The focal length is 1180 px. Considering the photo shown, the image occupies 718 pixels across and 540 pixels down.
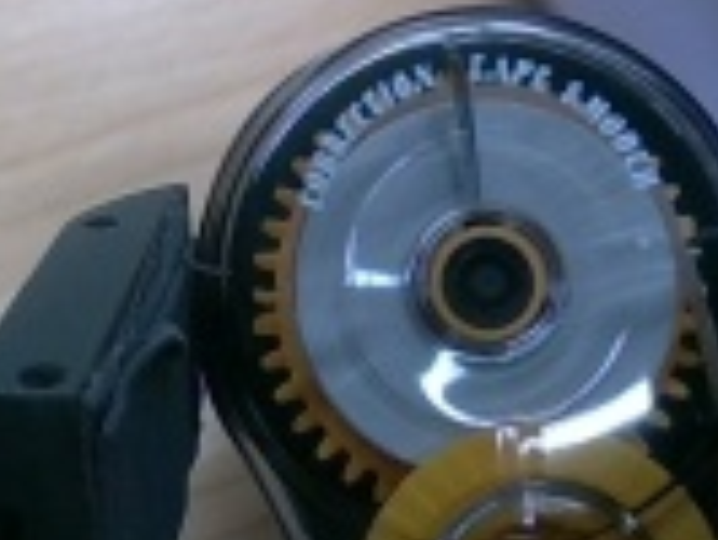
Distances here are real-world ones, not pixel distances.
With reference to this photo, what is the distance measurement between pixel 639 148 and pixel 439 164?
0.052 feet

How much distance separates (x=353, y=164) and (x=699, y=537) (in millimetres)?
39

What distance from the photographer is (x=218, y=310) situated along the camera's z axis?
3.76 inches

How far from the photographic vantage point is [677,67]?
13.5 centimetres

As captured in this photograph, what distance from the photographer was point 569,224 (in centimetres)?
9.3

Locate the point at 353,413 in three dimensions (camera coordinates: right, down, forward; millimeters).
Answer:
(0, 11, 91)

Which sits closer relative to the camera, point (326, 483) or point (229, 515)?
point (326, 483)

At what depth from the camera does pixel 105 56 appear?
0.502 feet

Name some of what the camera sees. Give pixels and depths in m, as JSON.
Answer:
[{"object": "black correction tape dispenser", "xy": [488, 288], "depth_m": 0.093}]

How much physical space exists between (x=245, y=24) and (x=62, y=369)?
9.3cm

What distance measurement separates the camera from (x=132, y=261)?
0.09 metres

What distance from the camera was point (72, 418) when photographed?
0.07 meters

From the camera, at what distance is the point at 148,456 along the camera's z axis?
0.268 feet

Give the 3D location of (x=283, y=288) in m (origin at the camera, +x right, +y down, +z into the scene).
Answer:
(-0.006, 0.001, 0.093)

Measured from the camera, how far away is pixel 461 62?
94 millimetres

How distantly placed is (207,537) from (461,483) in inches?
1.51
